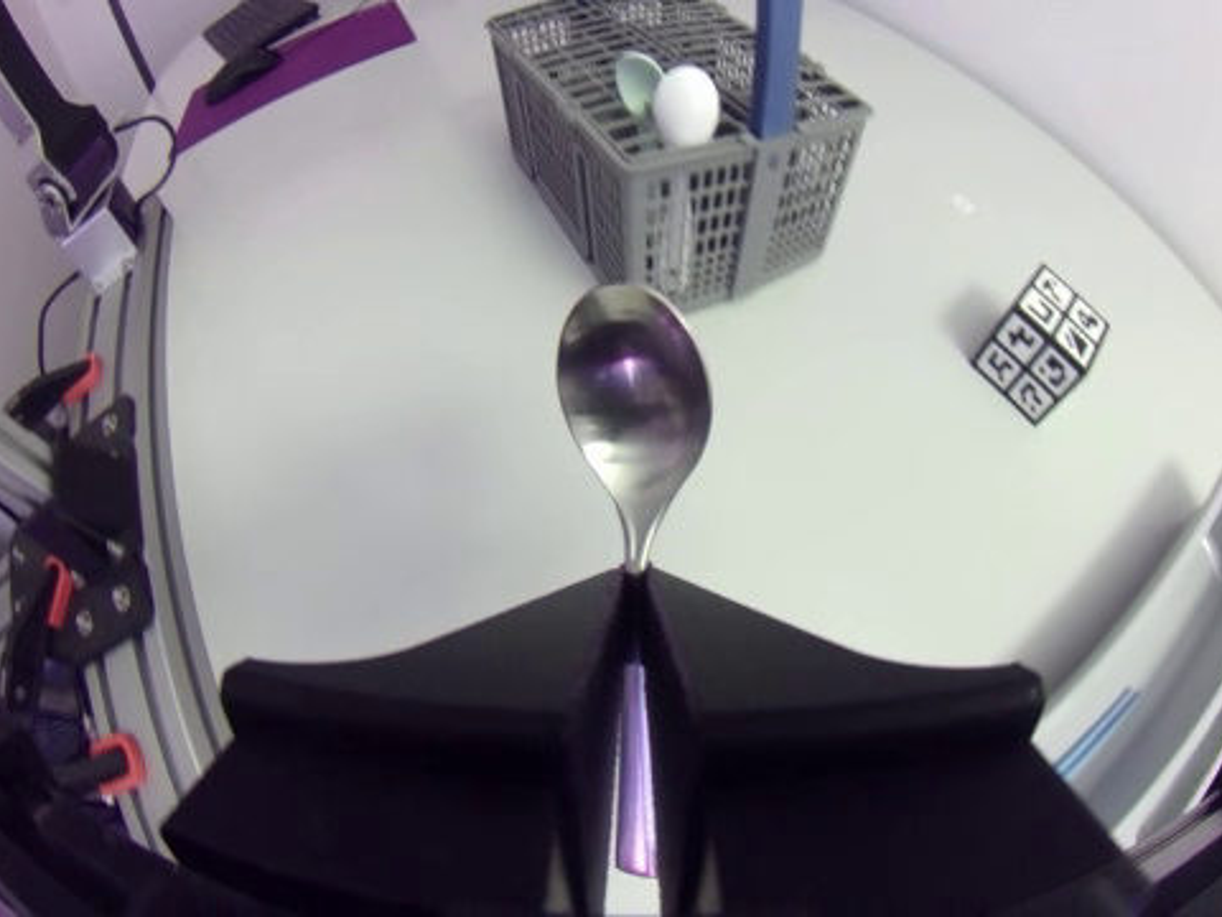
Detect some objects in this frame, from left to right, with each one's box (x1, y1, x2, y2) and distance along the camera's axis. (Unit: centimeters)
1. purple mat: [178, 3, 415, 153], 56.8 cm
2. gray cutlery basket: [489, 0, 871, 306], 27.7 cm
3. black and white cube: [973, 267, 1110, 425], 26.1 cm

